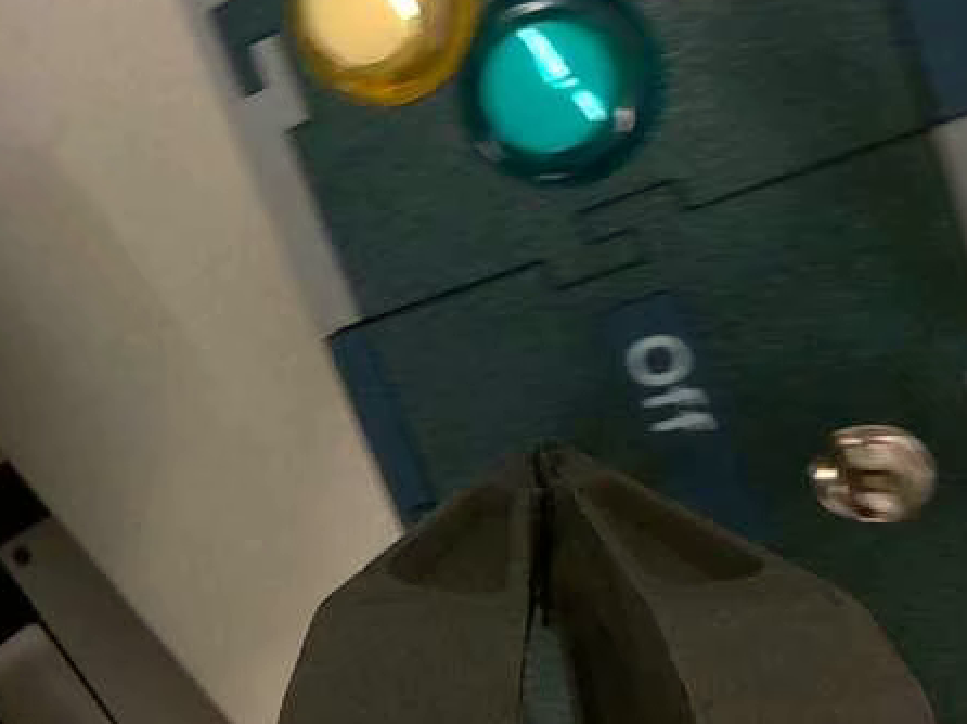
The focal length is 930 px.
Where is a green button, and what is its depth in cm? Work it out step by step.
Location: (547, 70)
Edges: (482, 88), (616, 88)
Apparent size = 616 - 482 = 134 px
Actual size ≈ 2.1 cm
Depth = focal length × actual size / apparent size = 930 × 2.1 / 134 = 14.6 cm
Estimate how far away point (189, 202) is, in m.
0.280
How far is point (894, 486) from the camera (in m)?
0.148
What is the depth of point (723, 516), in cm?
15.9
